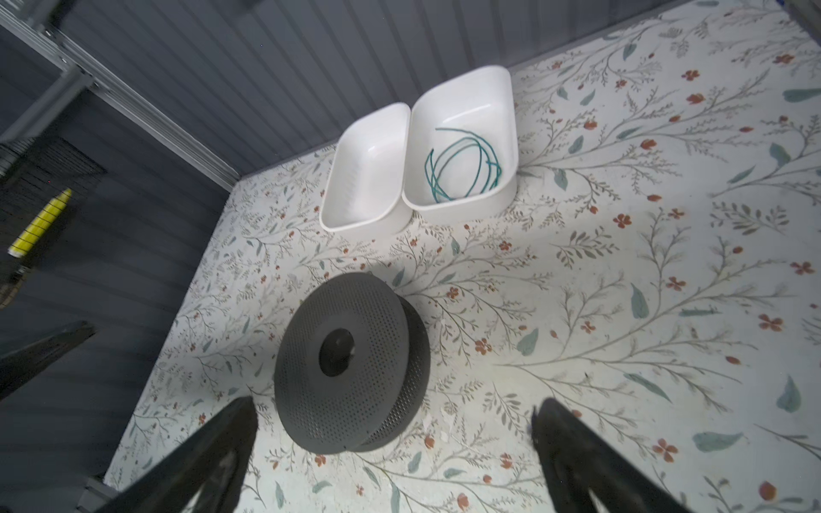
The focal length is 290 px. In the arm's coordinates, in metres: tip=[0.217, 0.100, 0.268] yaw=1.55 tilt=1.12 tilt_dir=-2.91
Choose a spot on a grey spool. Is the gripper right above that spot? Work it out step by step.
Grey spool: pixel (352, 371)
Spot straight below the gripper: (515, 441)
Gap right in the picture ≈ -0.154 m
Gap up in the picture ≈ 0.068 m
Picture right, in the arm's axes = (cos(yaw), sin(yaw)) = (cos(1.55), sin(1.55)) = (0.021, 1.000)
Picture up, in the arm's axes = (-sin(yaw), cos(yaw)) = (-1.000, 0.021)
Move = gap right × picture right + gap up × picture up = -0.154 × (0.021, 1.000) + 0.068 × (-1.000, 0.021) = (-0.071, -0.153) m
New position = tip + move = (0.217, 0.100) + (-0.071, -0.153) = (0.146, -0.053) m
Length of the move = √((-0.071)² + (-0.153)²) = 0.169 m
Lined up (within 0.02 m)? 0.169 ≥ 0.02, so no
